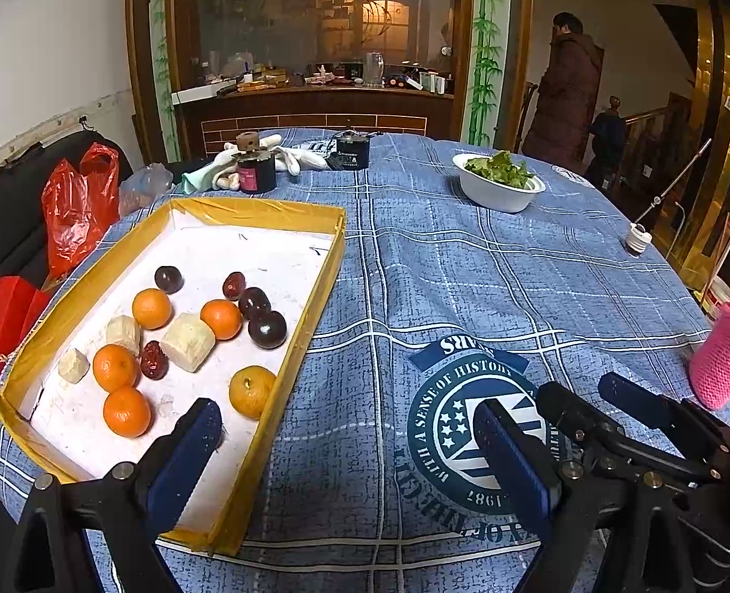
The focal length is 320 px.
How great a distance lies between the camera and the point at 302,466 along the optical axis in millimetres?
168

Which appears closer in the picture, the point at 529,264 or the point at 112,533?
the point at 112,533

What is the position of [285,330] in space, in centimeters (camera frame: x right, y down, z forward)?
(-5.8, 2.5, 23.2)

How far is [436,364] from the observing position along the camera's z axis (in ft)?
0.756

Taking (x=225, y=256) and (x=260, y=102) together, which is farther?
(x=260, y=102)

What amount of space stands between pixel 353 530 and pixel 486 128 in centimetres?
154.8

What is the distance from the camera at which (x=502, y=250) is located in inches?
14.22

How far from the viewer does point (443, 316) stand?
0.259 meters

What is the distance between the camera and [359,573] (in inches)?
4.53

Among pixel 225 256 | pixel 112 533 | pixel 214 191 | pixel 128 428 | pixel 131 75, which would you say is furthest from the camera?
pixel 131 75

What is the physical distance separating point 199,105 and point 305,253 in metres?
1.268

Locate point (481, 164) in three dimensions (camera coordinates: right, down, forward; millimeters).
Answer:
(187, -210, 462)

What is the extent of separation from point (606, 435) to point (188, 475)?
0.487ft

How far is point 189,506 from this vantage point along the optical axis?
0.449 ft

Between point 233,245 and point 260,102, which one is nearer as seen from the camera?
point 233,245

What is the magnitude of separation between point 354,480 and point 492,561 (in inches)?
3.67

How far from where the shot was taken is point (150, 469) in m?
0.061

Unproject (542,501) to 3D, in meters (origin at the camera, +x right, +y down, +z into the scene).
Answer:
(0.043, 0.048, 0.057)

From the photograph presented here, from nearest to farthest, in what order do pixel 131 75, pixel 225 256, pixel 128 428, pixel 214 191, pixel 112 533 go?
pixel 112 533, pixel 128 428, pixel 225 256, pixel 214 191, pixel 131 75

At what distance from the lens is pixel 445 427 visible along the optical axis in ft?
0.639

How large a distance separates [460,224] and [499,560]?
34.0 centimetres

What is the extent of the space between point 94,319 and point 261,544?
0.258 m

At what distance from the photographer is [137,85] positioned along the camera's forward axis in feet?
3.311
